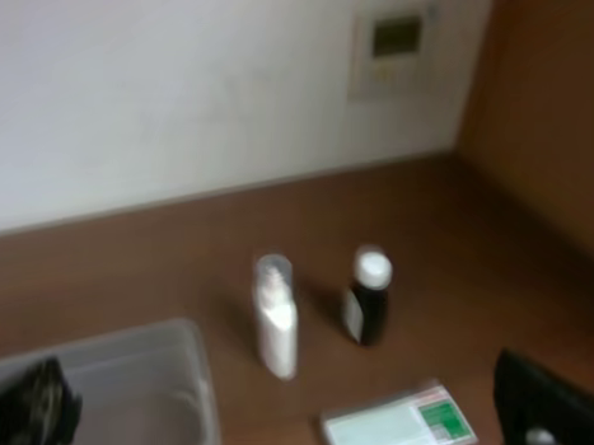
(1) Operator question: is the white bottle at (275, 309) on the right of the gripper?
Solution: Yep.
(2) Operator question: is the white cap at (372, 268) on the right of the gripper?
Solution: Yep.
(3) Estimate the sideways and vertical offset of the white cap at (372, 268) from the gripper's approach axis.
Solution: 10.5 centimetres right, 13.2 centimetres down.
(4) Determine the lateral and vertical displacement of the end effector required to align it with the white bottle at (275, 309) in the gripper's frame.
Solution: 1.1 centimetres right, 15.7 centimetres down.
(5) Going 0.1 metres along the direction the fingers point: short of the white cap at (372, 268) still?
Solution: Yep.
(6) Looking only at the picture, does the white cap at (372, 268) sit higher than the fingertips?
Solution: Yep.
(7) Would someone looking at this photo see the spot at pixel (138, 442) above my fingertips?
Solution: Nope.
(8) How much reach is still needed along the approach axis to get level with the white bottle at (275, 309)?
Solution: 24.5 centimetres forward.
